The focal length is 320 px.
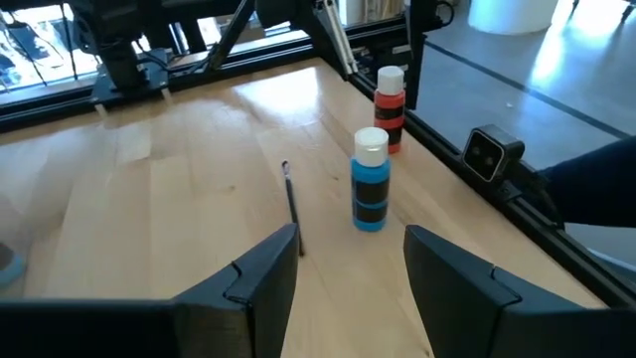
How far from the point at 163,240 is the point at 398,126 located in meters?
0.283

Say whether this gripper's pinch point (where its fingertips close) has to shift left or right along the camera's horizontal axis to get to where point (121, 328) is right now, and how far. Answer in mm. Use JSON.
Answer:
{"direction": "left", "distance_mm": 33}

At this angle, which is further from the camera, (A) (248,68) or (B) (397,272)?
(A) (248,68)

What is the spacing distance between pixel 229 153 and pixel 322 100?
0.177 m

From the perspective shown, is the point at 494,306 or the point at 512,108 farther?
the point at 512,108

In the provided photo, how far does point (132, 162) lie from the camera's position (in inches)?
16.80

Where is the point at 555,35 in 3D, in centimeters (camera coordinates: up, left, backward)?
(123.7, -197.0, -268.1)

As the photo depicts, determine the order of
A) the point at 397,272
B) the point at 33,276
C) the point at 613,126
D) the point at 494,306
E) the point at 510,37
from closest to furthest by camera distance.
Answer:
1. the point at 494,306
2. the point at 397,272
3. the point at 33,276
4. the point at 613,126
5. the point at 510,37

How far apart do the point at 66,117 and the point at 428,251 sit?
0.651 meters

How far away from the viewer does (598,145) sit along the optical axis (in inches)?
62.60

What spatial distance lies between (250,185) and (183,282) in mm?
131

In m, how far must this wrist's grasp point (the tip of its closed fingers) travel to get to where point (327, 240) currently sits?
0.200

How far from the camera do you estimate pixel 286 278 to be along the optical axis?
0.086 metres

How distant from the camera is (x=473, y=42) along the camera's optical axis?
271.7 centimetres

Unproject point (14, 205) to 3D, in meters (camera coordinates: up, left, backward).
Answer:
(-0.028, 0.366, -0.380)

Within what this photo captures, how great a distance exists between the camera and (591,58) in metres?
2.309

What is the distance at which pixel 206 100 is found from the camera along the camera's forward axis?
541 mm

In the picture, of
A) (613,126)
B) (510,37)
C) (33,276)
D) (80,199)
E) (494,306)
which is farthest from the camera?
(510,37)

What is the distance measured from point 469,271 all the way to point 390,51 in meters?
0.691

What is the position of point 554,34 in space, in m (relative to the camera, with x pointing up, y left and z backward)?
(1.255, -1.977, -2.702)

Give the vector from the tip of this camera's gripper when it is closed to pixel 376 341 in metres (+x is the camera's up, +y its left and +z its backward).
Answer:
(-0.098, -0.030, -0.125)

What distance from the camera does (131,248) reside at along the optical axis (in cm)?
31.8

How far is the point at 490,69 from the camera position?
2309 mm

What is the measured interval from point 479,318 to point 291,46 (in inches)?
26.25

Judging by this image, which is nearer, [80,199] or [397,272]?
[397,272]

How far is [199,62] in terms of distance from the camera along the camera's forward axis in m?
0.617

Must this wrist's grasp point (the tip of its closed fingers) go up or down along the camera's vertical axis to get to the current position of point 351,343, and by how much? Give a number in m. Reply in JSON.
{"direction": "down", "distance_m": 0.099}
